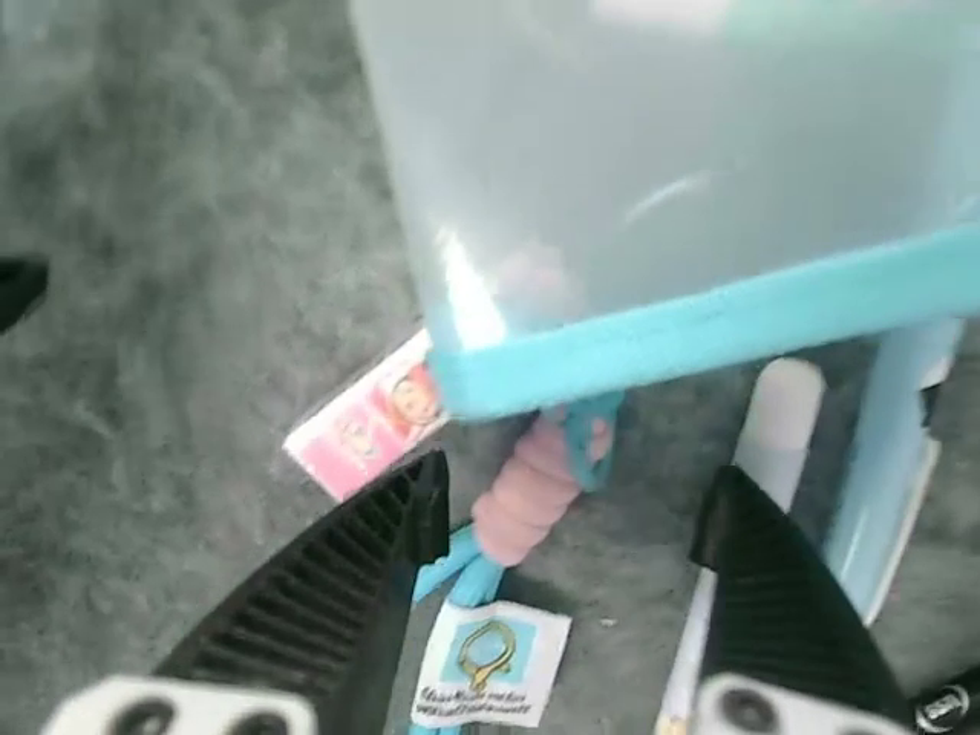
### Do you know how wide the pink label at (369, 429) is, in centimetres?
1.5 centimetres.

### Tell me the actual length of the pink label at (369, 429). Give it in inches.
1.2 inches.

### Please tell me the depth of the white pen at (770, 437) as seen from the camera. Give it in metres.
0.137 metres.

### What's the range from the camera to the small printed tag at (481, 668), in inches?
6.0 inches.

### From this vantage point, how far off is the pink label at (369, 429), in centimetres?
12.4 centimetres.

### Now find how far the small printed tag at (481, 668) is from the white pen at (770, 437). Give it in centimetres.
8.0 centimetres.

